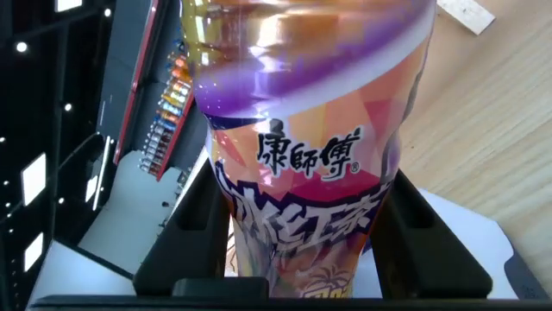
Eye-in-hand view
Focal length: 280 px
closer to camera: the spot at (78,265) or the spot at (498,34)?
a: the spot at (78,265)
b: the spot at (498,34)
b

Tell me how far into the scene the spot at (442,167) sits, measured from the camera.
a: 25.0 cm
b: 52.4 cm
a

Kindly provide the distance between the spot at (442,167) and the spot at (498,34).
a: 13.0 cm
b: 27.5 cm
a

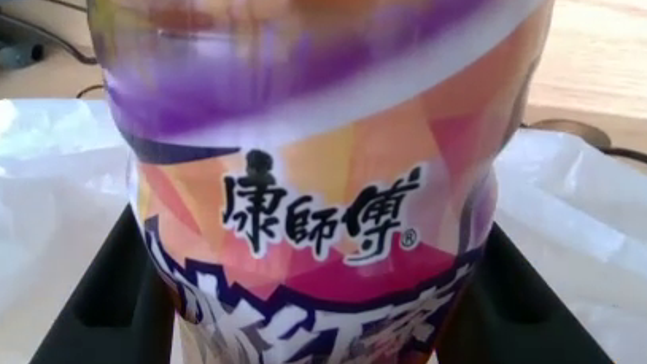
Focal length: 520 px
closer to camera: the spot at (77,54) or the spot at (631,59)?
a: the spot at (631,59)
b: the spot at (77,54)
a

Tell me how far into the scene the spot at (8,54) sits, measured from the camera.
a: 22.6 cm
b: 47.6 cm
b

Kindly provide the distance between the spot at (566,97) and the spot at (8,54).
a: 32.1 cm
b: 49.6 cm
b

